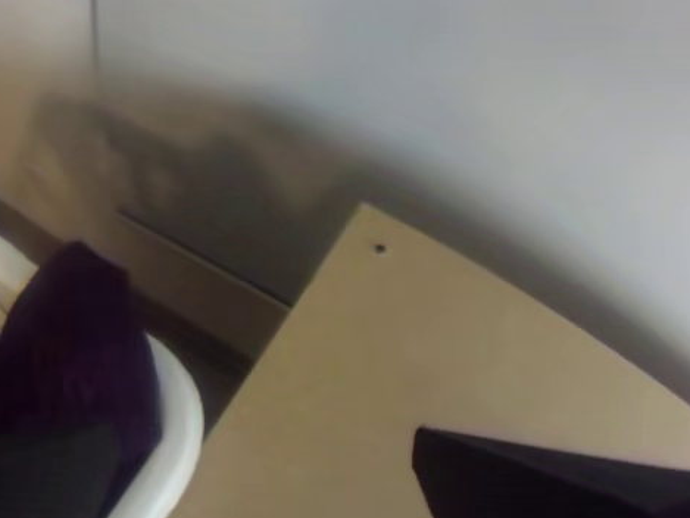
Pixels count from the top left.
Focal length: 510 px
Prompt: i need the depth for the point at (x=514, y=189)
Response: 40.3 centimeters

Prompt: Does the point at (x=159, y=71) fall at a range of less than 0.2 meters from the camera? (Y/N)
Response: N

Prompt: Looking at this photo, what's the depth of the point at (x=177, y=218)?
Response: 70.0 centimeters

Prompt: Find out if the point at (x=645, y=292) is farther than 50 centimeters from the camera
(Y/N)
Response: N

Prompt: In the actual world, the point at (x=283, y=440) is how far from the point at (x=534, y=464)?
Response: 18.3 centimeters

